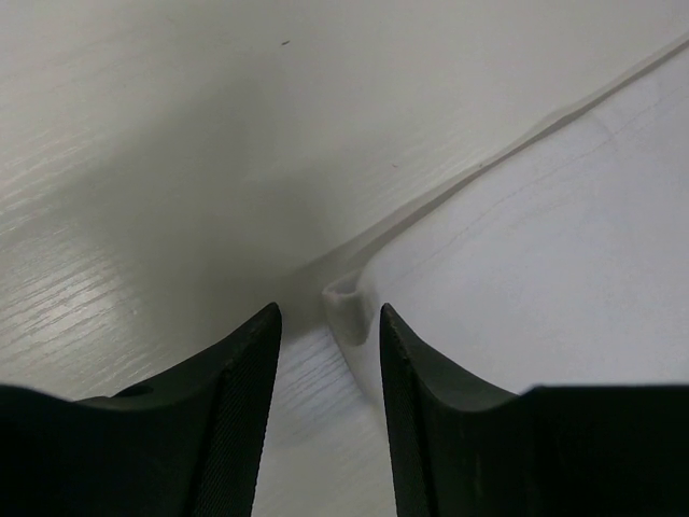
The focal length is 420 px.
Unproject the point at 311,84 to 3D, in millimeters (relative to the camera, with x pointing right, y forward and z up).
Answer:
(-11, 139, 59)

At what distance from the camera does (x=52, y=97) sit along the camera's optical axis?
118mm

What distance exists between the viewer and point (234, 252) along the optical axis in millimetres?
143

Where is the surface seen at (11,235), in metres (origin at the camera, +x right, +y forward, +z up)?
(-0.097, 0.121, 0.008)

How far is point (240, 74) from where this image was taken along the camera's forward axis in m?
0.132

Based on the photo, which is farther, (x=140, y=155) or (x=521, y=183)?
(x=521, y=183)

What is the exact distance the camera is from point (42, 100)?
0.117m

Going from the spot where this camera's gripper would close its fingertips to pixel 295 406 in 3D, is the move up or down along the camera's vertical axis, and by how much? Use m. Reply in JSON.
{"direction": "down", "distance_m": 0.039}

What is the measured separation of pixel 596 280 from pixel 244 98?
0.578 ft

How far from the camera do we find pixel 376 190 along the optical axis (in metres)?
0.154

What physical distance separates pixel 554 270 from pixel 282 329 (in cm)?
12.5

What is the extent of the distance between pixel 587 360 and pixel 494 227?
0.093 metres

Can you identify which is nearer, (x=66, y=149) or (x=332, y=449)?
(x=66, y=149)

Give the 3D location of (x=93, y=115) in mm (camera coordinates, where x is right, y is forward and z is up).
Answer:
(-73, 122, 43)

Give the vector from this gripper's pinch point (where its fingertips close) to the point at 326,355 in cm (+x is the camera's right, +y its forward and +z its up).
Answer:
(-0.1, 1.3, -1.9)

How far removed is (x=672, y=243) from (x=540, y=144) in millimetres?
101

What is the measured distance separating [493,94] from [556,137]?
0.118ft

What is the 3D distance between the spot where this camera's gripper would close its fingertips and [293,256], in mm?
22

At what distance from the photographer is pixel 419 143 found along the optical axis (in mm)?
156

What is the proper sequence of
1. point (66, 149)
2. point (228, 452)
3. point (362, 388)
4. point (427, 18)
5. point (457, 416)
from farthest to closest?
1. point (362, 388)
2. point (427, 18)
3. point (66, 149)
4. point (228, 452)
5. point (457, 416)

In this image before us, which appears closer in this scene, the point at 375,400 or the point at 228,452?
the point at 228,452

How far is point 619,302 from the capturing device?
20.8cm

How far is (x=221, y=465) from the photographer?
0.076 meters

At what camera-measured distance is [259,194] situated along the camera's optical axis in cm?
14.2

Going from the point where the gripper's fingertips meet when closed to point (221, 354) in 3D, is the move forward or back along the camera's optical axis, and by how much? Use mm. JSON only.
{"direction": "back", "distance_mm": 54}

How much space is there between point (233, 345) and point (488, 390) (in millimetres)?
59

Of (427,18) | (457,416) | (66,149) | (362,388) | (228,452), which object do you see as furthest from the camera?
(362,388)
